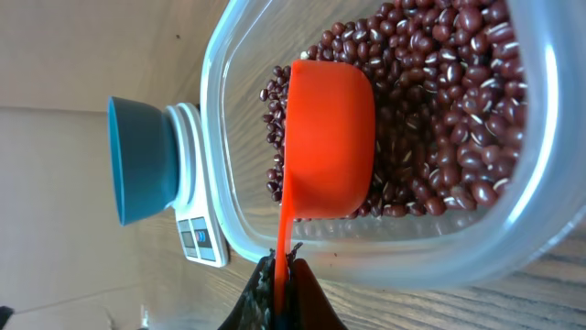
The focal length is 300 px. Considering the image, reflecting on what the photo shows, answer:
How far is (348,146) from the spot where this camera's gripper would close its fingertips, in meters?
0.045

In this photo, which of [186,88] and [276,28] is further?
[186,88]

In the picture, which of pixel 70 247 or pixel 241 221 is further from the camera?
pixel 70 247

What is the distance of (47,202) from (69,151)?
0.171 meters

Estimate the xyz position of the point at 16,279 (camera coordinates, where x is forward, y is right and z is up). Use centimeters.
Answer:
(88.8, -82.5, -34.7)

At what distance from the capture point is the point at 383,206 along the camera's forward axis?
125 mm

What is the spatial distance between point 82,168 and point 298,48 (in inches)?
41.79

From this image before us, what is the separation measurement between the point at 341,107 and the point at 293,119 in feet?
0.056

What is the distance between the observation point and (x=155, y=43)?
0.640 metres

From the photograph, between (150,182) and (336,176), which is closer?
(336,176)

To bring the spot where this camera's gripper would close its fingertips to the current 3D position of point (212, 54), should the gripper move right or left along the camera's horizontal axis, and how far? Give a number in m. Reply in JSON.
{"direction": "left", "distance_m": 0.040}

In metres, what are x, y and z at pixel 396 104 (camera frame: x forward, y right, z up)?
(0.129, 0.046, 0.026)

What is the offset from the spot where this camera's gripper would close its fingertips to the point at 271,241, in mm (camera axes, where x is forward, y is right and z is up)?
(171, -17, -35)

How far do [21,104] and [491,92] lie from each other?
3.787ft

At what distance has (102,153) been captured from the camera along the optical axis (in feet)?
3.401

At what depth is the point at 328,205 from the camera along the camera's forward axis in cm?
10.4

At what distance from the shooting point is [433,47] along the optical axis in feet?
0.365

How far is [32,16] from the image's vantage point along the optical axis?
1.676ft

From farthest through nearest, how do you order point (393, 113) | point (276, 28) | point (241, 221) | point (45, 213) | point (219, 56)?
point (45, 213) > point (241, 221) > point (276, 28) > point (219, 56) > point (393, 113)

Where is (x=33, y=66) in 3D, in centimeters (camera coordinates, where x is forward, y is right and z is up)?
(66.8, -58.3, 22.0)

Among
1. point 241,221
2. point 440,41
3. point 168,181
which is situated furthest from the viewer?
point 168,181

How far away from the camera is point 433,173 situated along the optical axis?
107 millimetres

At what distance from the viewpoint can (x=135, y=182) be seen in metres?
0.323

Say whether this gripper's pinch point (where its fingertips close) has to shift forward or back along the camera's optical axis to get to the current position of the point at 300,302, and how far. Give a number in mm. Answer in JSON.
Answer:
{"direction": "back", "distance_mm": 30}

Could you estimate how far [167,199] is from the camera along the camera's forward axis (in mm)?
369

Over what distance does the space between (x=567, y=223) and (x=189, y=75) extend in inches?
17.49

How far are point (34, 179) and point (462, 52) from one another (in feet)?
3.909
